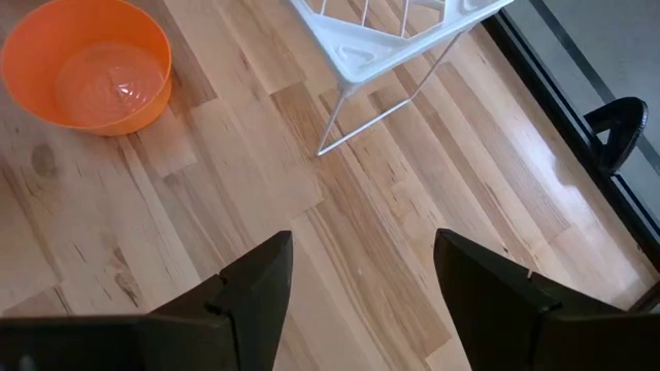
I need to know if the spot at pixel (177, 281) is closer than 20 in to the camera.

yes

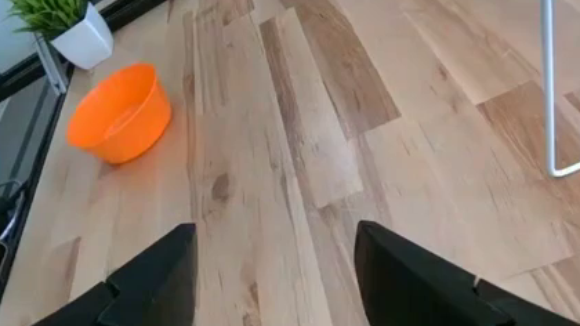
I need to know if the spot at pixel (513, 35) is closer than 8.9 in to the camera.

no

